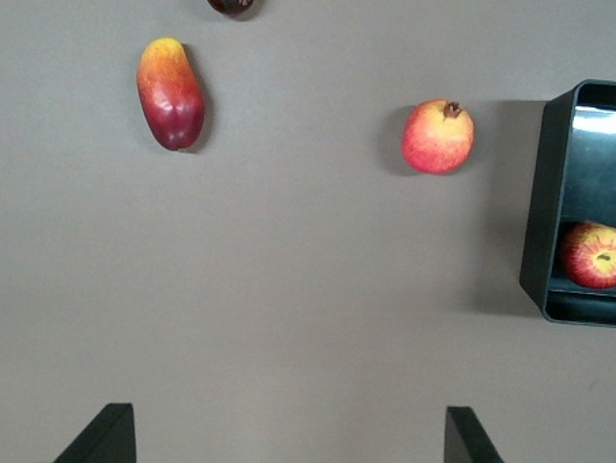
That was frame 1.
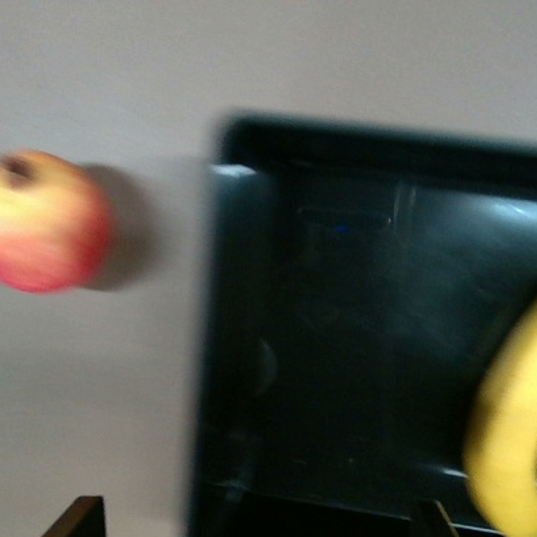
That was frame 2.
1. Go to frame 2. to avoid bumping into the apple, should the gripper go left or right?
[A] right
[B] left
A
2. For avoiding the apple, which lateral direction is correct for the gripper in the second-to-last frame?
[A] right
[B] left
B
